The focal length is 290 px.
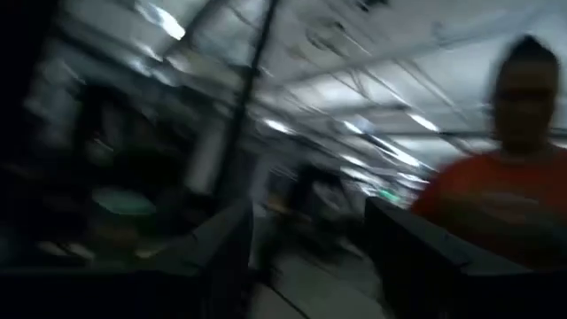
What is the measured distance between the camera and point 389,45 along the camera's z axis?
9.888 ft

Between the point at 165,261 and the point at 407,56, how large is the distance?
348.6 centimetres

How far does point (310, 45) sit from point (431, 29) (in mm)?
1294

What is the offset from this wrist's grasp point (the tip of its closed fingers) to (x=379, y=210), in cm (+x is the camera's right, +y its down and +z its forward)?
(2.1, -0.3, -1.6)

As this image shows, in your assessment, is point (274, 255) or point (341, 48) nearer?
point (274, 255)

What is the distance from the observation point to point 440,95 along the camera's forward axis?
346.0 cm

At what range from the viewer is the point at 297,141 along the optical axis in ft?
16.055

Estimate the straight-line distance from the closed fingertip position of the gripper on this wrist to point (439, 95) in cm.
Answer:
392.4

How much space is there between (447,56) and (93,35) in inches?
180.46

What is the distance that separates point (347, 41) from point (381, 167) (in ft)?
7.835

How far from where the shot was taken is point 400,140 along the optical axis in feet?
14.888

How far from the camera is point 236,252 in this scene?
82mm

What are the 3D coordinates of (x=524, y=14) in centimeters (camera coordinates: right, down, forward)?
(190.1, -117.1, 225.5)

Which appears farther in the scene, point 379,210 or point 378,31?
point 378,31

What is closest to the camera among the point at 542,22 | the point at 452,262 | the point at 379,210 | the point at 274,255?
the point at 452,262

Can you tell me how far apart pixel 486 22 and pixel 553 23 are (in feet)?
1.469

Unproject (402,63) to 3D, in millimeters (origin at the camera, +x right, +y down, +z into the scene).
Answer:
(1305, -1101, 3179)

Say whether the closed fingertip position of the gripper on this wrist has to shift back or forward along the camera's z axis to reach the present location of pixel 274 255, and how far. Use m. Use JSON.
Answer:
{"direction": "forward", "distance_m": 0.820}

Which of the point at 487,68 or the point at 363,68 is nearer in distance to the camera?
the point at 487,68

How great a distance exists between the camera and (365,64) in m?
3.382

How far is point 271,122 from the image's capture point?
4.924 metres

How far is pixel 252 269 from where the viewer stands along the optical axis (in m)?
0.927

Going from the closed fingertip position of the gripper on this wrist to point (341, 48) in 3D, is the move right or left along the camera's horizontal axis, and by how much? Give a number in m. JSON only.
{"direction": "right", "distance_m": 0.632}

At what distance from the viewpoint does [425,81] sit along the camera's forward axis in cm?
331.4

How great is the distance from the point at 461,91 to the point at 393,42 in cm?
105.8

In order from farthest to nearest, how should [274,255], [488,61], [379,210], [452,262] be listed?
[488,61], [274,255], [379,210], [452,262]

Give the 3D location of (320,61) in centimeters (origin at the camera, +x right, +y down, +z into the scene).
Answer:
(43.8, -126.7, 360.7)
